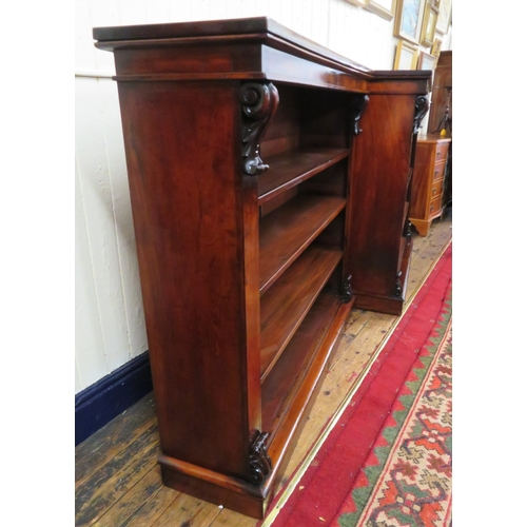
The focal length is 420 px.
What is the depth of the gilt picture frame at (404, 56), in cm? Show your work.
Edges: (404, 40), (404, 70)
Physical size: about 26.3 cm
Size in the image = 70 - 40 = 30 px
Distance = focal length * physical size / size in the image = 420 * 26.3 / 30 = 368.2 cm
